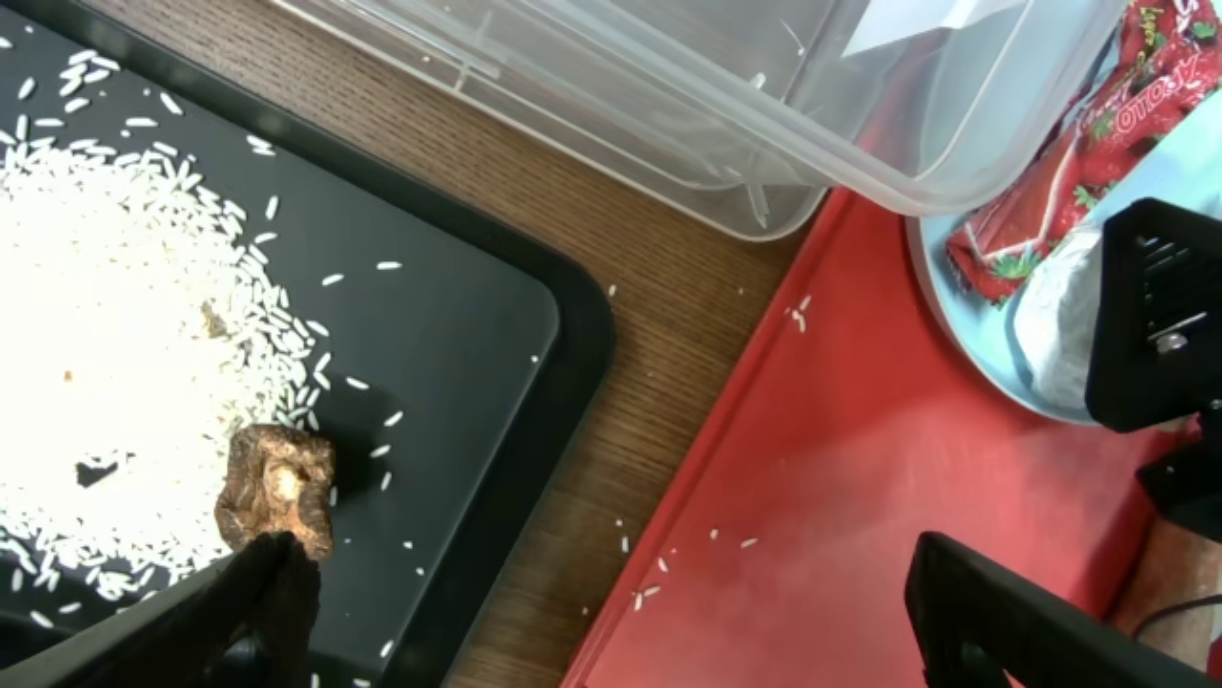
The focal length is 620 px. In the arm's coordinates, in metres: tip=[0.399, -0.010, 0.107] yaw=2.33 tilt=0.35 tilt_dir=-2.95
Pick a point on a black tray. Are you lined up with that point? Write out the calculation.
Black tray: at (480, 325)
Going straight down, the gripper lands at: (543, 392)
Error right in the picture ≈ -0.020 m
Error up in the picture ≈ 0.022 m
Picture right, in the arm's axes = (cos(yaw), sin(yaw)) = (cos(2.33), sin(2.33)) = (-0.688, 0.725)
Picture up, in the arm's axes = (-sin(yaw), cos(yaw)) = (-0.725, -0.688)
Move = error right × picture right + error up × picture up = -0.020 × (-0.688, 0.725) + 0.022 × (-0.725, -0.688) = (-0.002, -0.030) m
Target = tip + move = (0.399, -0.010) + (-0.002, -0.030) = (0.397, -0.040) m
Distance to move = √((-0.002)² + (-0.030)²) = 0.030 m
Lined up (within 0.02 m)? 0.030 ≥ 0.02, so no
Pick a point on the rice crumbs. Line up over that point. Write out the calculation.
Rice crumbs: at (115, 325)
Going straight down, the gripper lands at: (543, 392)
Error right in the picture ≈ -0.124 m
Error up in the picture ≈ 0.024 m
Picture right, in the arm's axes = (cos(yaw), sin(yaw)) = (cos(2.33), sin(2.33)) = (-0.688, 0.725)
Picture up, in the arm's axes = (-sin(yaw), cos(yaw)) = (-0.725, -0.688)
Move = error right × picture right + error up × picture up = -0.124 × (-0.688, 0.725) + 0.024 × (-0.725, -0.688) = (0.068, -0.106) m
Target = tip + move = (0.399, -0.010) + (0.068, -0.106) = (0.467, -0.116) m
Distance to move = √(0.068² + (-0.106)²) = 0.126 m
Lined up to begin with (within 0.02 m)? 0.126 ≥ 0.02, so no
